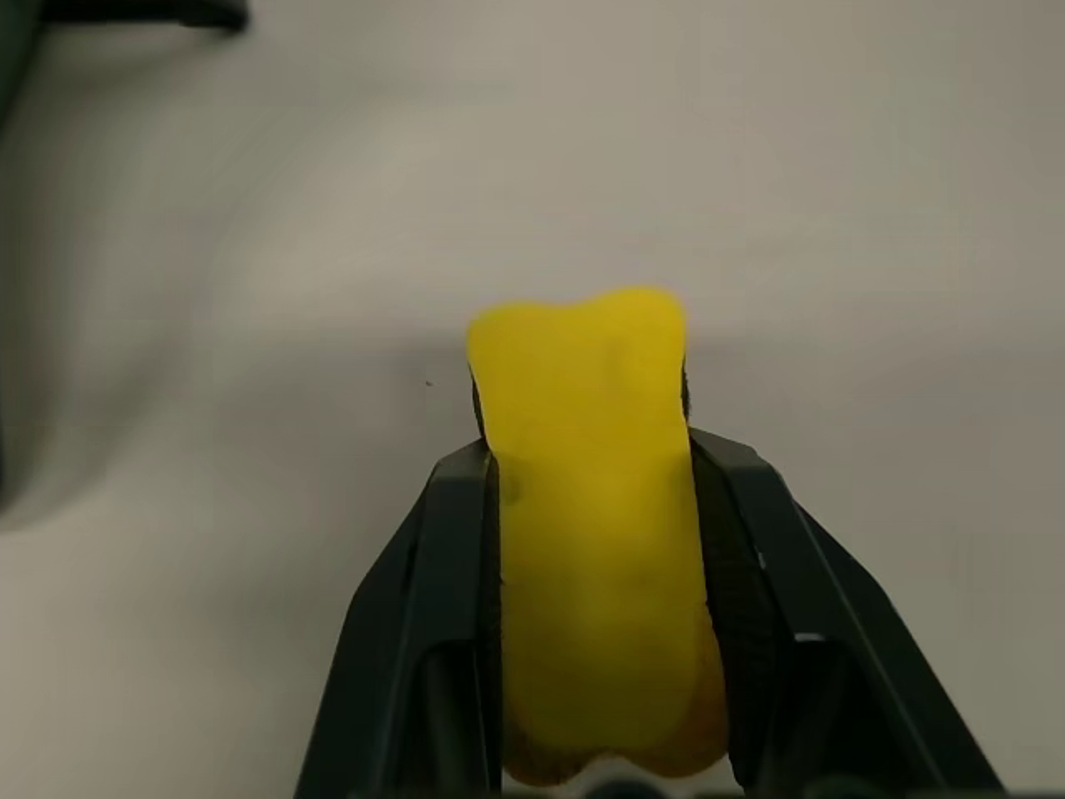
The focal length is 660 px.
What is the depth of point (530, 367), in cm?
10.0
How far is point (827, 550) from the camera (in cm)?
6.9
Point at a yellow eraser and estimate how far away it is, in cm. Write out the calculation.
Position in the image: (591, 535)
Edges: (572, 303), (620, 752)
Span in pixels = sqrt((620 - 572)**2 + (752 - 303)**2) = 452 px
True span ~ 6.5 cm
Distance = focal length * true span / span in pixels = 660 * 6.5 / 452 = 9.5 cm
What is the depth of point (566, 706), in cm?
8.0
